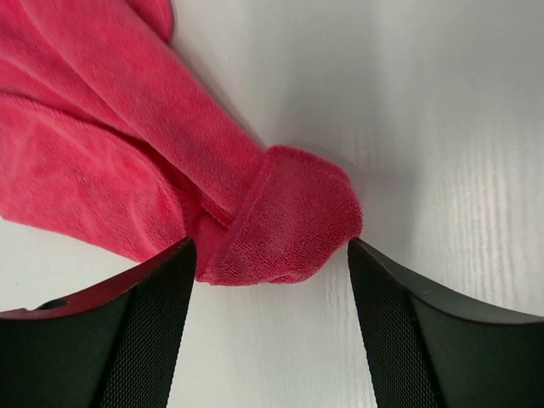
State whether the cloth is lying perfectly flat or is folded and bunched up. Folded and bunched up
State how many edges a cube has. 12 edges
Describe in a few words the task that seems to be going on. Picking up or folding a red cloth
the depth at the towel at pixel (289, 221)? [mm] Tell me briefly. Around 161 mm.
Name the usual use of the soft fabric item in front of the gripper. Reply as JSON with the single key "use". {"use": "drying or wiping things"}
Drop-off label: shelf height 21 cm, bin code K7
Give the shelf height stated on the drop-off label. 21 cm
Tell me whether the spot at pixel (461, 121) is closer to the camera than the spot at pixel (135, 180). yes
Of the spot at pixel (306, 203) and the spot at pixel (196, 320), which sits deeper in the scene? Tell me briefly. Looks like the spot at pixel (196, 320).
